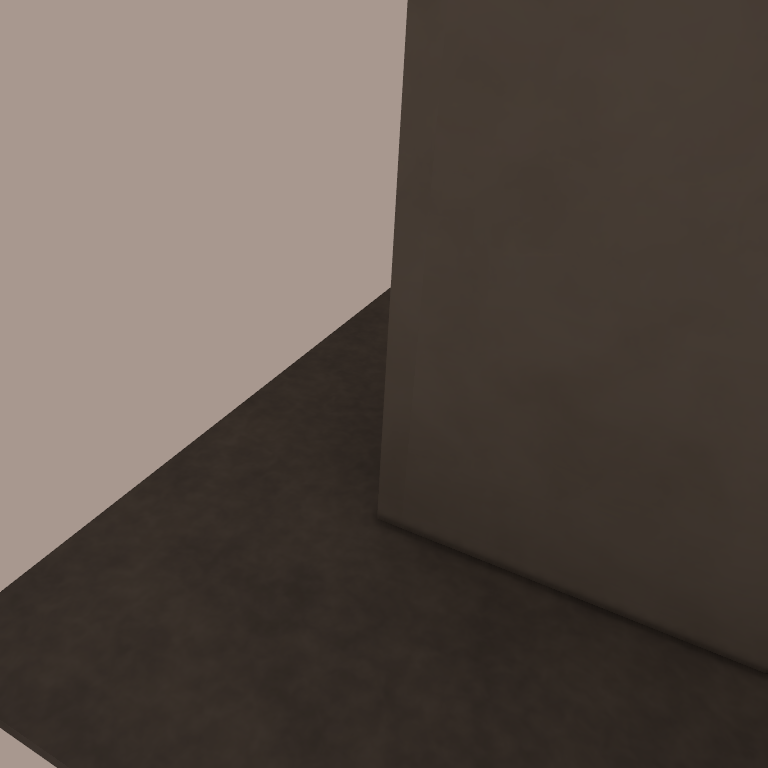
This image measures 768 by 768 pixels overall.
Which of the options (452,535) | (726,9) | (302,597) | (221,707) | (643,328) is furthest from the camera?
(452,535)

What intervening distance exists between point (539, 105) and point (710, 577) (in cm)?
111.1

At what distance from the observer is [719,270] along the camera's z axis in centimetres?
113.6

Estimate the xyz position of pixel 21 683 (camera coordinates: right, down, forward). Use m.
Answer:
(-0.808, 0.668, 1.390)

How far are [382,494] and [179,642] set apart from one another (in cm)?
65.4

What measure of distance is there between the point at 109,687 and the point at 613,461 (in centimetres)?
124.1

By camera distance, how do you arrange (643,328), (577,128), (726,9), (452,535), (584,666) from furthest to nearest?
(452,535)
(584,666)
(643,328)
(577,128)
(726,9)

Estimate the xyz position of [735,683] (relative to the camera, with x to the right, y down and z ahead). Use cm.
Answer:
(83.2, 70.9, 147.5)

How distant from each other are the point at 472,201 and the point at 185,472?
50.30 inches

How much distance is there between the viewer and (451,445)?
161.2cm

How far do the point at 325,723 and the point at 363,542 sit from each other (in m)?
0.53

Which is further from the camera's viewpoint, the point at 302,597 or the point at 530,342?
the point at 302,597

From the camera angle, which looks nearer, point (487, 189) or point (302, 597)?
point (487, 189)

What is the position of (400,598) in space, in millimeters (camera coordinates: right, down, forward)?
(43, 562, 1633)

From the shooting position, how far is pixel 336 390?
2.45 m

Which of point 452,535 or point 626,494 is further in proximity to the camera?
point 452,535

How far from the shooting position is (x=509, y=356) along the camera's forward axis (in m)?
1.41

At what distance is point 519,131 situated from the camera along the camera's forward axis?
3.870ft

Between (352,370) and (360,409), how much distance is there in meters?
0.28

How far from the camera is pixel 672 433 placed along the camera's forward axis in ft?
4.34

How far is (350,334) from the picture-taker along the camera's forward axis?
2853mm

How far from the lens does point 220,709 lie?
1.36 meters

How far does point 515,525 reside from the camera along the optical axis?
164.0cm
